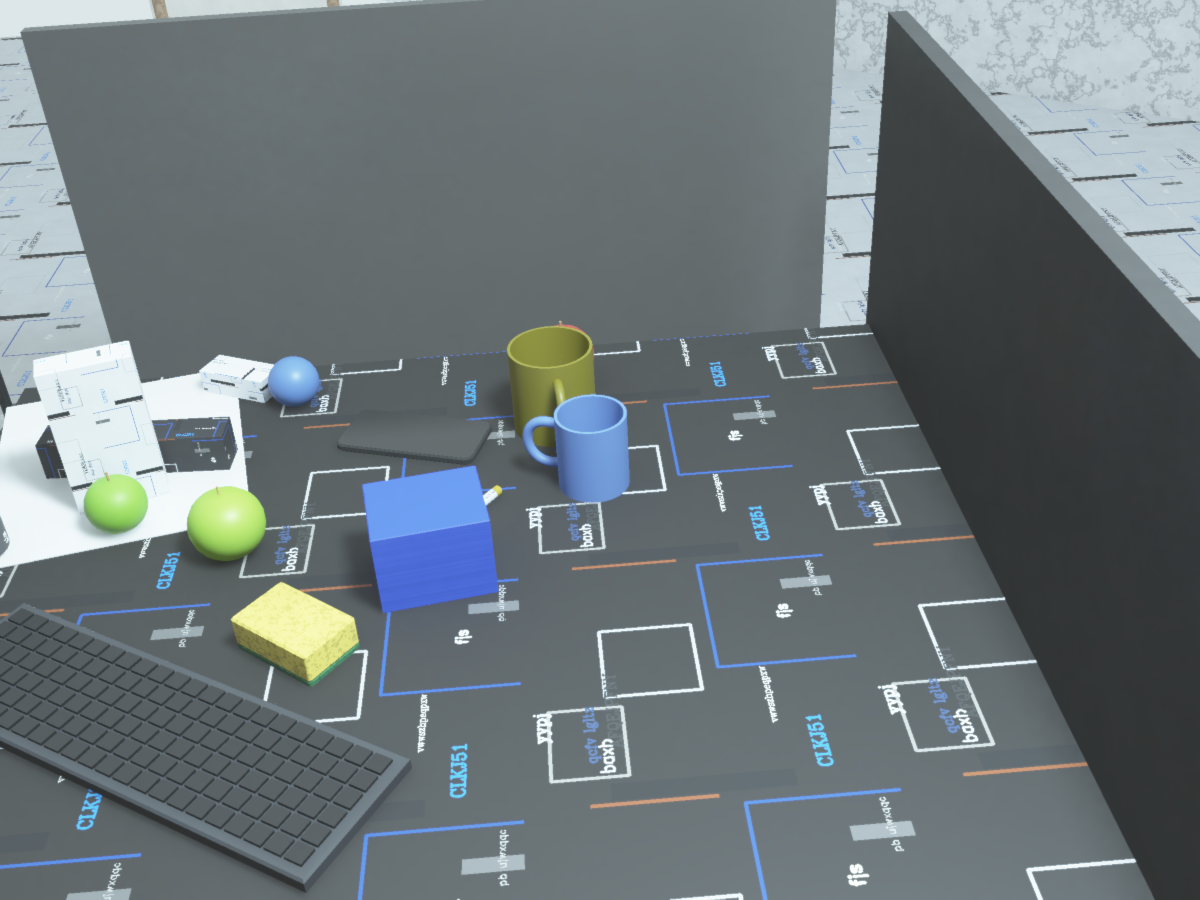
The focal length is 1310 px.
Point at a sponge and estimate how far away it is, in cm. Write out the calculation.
Pixel: (296, 633)
Opposite edges: (247, 606), (345, 659)
Apparent span = √((345 - 247)² + (659 - 606)²) = 111 px
Actual span ≈ 10.0 cm
Distance from the camera = focal length × actual span / apparent span = 1310 × 10.0 / 111 = 118.0 cm
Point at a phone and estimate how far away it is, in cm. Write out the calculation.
Pixel: (415, 436)
Opposite edges: (346, 429), (483, 443)
Apparent span = √((483 - 346)² + (443 - 429)²) = 138 px
Actual span ≈ 15.7 cm
Distance from the camera = focal length × actual span / apparent span = 1310 × 15.7 / 138 = 149.0 cm
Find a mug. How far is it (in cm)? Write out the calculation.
Pixel: (587, 454)
Opposite edges: (573, 398), (578, 500)
Apparent span = √((578 - 573)² + (500 - 398)²) = 102 px
Actual span ≈ 10.4 cm
Distance from the camera = focal length × actual span / apparent span = 1310 × 10.4 / 102 = 133.6 cm
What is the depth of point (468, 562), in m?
1.17
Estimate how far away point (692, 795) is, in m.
0.99
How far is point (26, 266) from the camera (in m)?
3.60
